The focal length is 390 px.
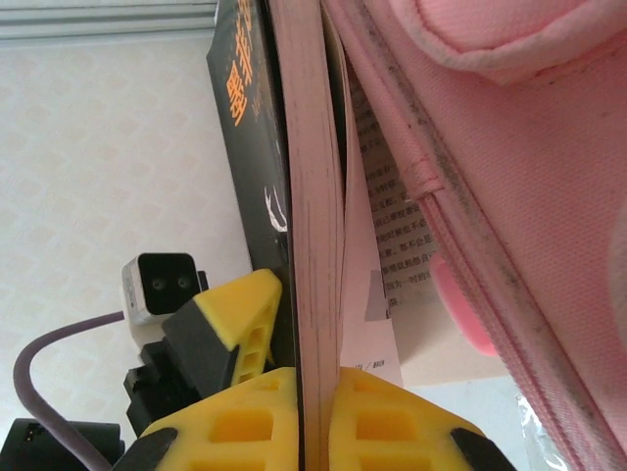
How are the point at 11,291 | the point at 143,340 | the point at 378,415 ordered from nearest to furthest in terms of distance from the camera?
the point at 378,415, the point at 143,340, the point at 11,291

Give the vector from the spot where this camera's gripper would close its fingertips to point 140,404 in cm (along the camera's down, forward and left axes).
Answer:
(4.7, 9.6, 8.6)

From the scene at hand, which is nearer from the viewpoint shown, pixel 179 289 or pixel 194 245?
pixel 179 289

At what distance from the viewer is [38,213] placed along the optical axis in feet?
1.759

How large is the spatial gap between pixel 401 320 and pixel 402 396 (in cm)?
7.7

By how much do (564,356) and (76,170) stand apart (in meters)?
0.628

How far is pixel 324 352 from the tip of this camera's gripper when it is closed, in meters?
0.024

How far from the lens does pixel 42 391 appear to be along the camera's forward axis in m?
0.551

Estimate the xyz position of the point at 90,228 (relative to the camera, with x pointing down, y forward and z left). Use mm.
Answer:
(-15, 562, 326)

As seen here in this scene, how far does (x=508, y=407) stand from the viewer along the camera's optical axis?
18.6 cm

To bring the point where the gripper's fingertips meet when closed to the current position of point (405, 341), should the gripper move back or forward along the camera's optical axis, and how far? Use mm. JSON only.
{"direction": "forward", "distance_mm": 58}

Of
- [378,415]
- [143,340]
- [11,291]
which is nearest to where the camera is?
[378,415]

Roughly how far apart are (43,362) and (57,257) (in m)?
0.152

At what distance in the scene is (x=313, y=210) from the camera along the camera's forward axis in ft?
0.237

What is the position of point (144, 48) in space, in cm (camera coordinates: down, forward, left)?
(-28.4, 57.4, 25.3)

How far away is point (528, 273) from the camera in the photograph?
7.4cm

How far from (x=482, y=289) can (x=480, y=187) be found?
0.020 metres

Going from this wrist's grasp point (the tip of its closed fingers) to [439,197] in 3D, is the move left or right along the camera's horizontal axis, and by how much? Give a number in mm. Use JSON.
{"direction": "right", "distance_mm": 26}

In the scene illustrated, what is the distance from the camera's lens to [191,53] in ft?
1.964

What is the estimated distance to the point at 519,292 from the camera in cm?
7.4

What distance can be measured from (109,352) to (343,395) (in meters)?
0.612

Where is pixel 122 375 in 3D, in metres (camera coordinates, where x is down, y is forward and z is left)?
(0.209, 0.588, 0.292)

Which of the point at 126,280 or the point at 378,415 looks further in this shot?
the point at 126,280

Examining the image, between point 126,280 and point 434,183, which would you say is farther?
point 126,280

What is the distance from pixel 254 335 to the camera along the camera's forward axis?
183mm

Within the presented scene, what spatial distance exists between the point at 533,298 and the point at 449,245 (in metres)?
0.018

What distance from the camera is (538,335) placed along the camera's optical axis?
72 mm
